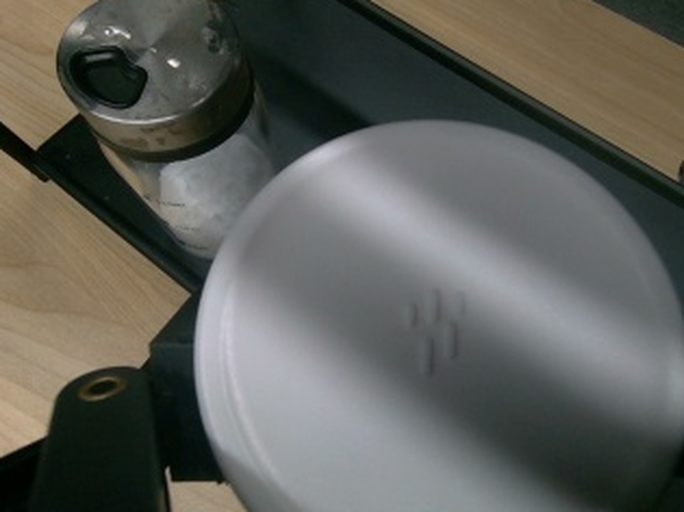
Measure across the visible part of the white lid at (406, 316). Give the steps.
True size ≈ 7.4 cm
Edges: (200, 316), (682, 316)
Size in the image = 682 − 200 = 482 px
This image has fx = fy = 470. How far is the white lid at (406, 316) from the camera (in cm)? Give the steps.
Distance = focal length × true size ÷ size in the image = 470 × 7.4 ÷ 482 = 7.2 cm
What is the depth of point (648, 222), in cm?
25.6
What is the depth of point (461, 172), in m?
0.081
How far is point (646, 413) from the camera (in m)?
0.066
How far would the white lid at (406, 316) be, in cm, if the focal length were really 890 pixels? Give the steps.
Distance = focal length × true size ÷ size in the image = 890 × 7.4 ÷ 482 = 13.7 cm
